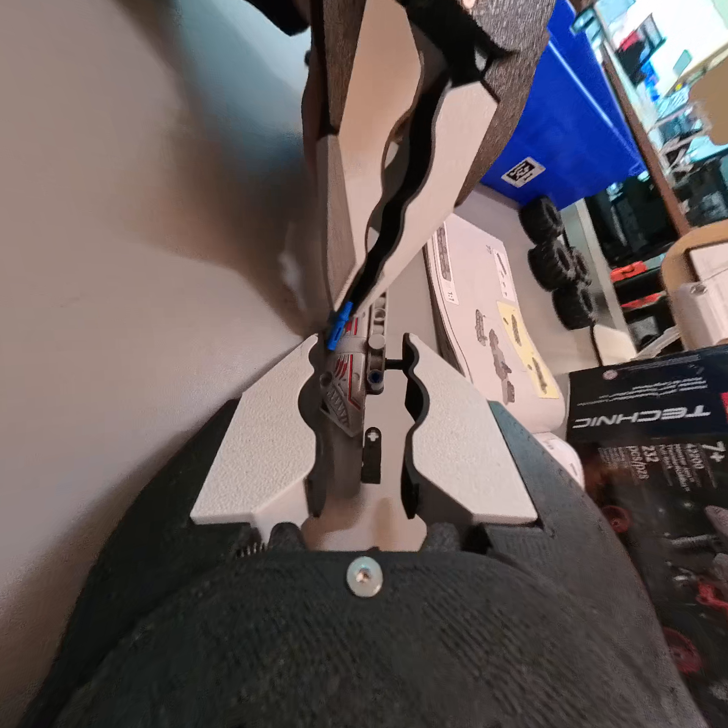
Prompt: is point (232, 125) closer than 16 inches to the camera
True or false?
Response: true

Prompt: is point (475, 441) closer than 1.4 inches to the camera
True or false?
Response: false

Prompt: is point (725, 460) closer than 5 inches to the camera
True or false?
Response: false

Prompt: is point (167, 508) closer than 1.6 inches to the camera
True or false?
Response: false

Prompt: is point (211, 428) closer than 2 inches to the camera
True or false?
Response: false

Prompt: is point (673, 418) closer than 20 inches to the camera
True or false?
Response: true

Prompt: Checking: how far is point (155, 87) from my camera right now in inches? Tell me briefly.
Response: Close to 5.7 inches.

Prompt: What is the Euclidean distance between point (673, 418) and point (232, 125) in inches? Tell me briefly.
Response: Just about 14.1 inches.

